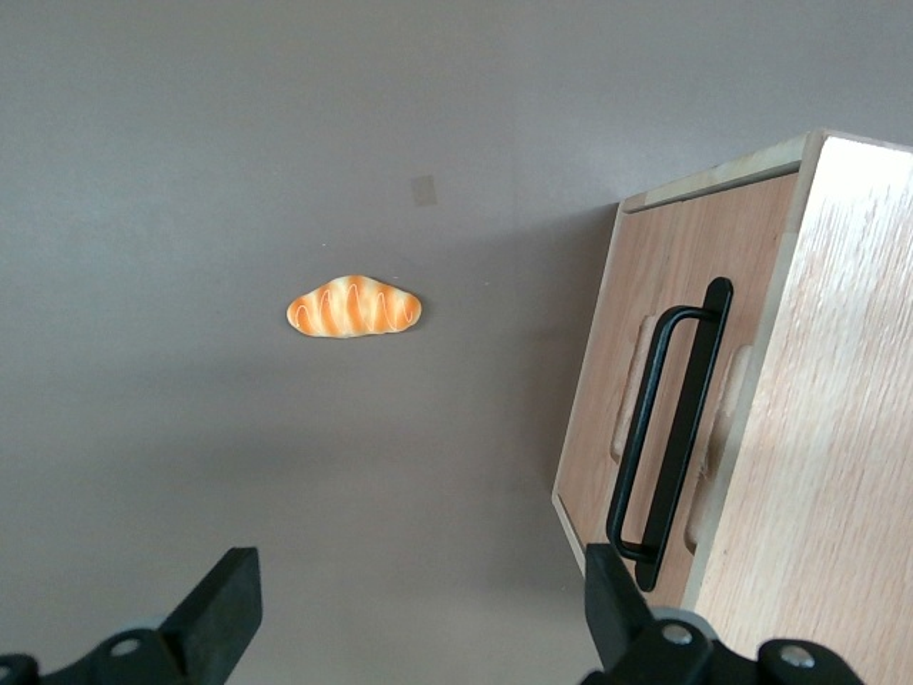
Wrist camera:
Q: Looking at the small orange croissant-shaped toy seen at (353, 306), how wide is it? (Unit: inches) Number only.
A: 2.4
